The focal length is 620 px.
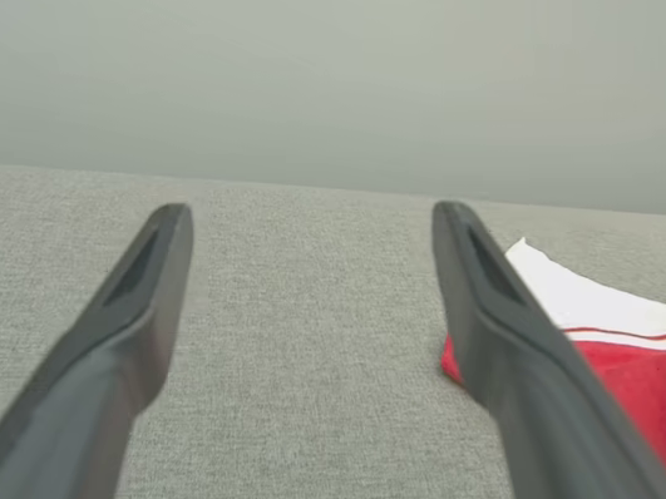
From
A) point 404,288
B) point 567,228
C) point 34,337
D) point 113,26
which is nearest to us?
point 34,337

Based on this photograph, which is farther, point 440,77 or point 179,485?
point 440,77

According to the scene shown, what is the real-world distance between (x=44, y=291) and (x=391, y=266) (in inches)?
8.09

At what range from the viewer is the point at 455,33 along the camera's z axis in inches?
25.24

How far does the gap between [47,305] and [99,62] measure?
0.399 m

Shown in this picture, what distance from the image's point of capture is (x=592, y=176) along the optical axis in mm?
769

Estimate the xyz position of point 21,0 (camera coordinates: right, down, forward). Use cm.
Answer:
(-31.4, -25.1, 57.2)

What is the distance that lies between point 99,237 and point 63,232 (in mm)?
22

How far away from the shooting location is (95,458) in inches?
2.70

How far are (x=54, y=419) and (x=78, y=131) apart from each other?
0.666 metres

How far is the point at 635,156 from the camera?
75.8 cm

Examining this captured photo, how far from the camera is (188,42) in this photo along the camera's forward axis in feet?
2.022

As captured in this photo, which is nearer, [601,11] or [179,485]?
[179,485]

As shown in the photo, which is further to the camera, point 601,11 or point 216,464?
point 601,11

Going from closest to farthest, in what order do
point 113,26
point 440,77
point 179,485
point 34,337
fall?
point 179,485, point 34,337, point 113,26, point 440,77

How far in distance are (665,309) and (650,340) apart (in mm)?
77

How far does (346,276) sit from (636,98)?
1.682 ft

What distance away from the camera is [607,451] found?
0.067 metres

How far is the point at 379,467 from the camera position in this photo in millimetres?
271

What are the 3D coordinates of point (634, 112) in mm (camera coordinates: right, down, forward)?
(349, -161, 721)

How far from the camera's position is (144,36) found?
0.608m

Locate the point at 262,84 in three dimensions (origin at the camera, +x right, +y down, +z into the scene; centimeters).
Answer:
(-7.7, -18.1, 65.2)

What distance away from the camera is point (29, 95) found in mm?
632
